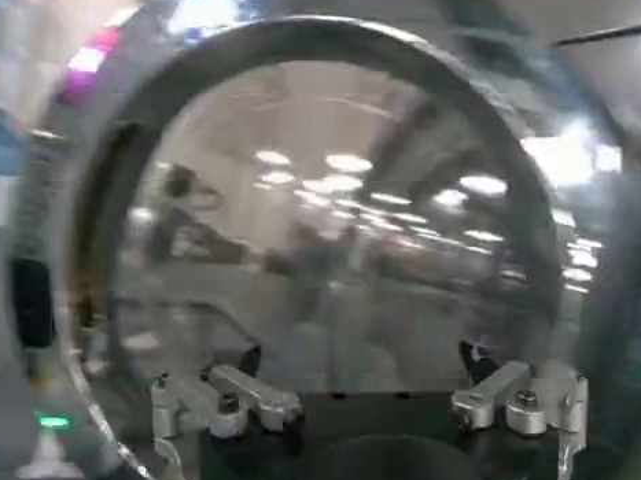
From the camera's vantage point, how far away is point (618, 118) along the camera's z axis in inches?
16.23

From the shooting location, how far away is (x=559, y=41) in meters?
0.472

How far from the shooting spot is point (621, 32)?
0.418 m

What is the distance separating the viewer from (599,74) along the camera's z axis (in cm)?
43.4

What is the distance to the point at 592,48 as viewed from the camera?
44.3 cm
